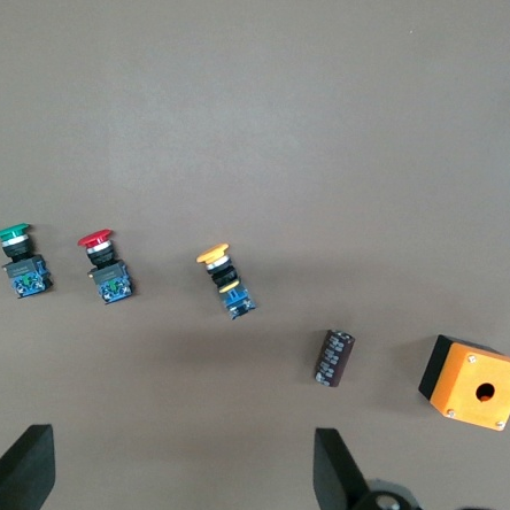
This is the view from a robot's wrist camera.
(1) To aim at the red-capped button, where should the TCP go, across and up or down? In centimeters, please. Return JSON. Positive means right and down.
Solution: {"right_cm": -11.5, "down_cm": -6.5}
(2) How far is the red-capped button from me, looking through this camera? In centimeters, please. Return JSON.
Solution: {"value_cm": 47.9}
